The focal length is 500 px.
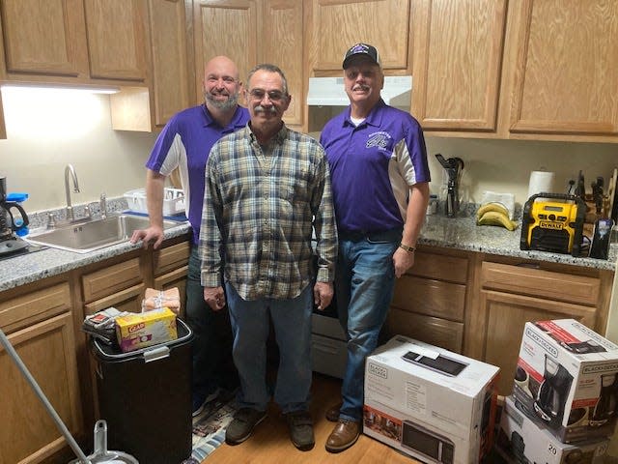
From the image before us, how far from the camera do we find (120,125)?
8.85 ft

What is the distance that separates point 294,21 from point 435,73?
0.83 metres

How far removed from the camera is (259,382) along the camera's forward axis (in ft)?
7.14

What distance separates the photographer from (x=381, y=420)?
215 cm

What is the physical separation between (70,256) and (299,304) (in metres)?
0.90

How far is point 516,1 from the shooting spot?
2191 millimetres

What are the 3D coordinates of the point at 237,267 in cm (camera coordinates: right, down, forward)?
(-28, 14, 194)

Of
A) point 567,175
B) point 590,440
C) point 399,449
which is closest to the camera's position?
point 590,440

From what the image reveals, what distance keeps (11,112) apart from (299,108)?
4.57ft

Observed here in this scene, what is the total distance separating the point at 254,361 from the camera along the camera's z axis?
2.13 m

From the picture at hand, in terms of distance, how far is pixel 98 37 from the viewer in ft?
7.25

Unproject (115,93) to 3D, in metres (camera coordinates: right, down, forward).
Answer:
(-1.02, -0.73, 2.65)

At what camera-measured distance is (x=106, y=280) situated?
80.3 inches

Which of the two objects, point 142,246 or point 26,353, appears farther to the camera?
point 142,246

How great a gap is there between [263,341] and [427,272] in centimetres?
83

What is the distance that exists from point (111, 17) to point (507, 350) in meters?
2.31

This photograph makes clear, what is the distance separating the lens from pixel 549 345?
5.91 ft

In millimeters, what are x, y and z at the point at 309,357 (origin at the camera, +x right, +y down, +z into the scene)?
(2, 530, 2137)

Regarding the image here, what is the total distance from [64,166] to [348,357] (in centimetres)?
168

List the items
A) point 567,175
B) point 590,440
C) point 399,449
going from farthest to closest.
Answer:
point 567,175 → point 399,449 → point 590,440

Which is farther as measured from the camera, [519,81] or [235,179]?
[519,81]

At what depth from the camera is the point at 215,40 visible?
272 centimetres

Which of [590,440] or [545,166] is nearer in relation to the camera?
[590,440]
